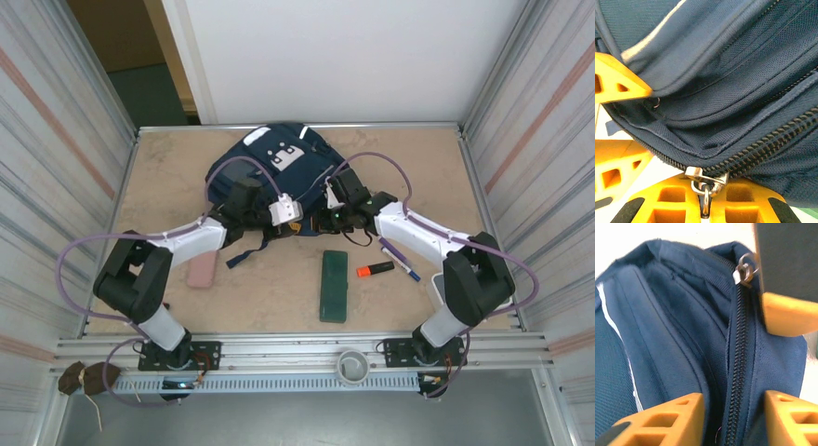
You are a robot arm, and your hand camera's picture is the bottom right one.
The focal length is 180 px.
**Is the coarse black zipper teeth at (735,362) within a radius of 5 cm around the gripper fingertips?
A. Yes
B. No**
A

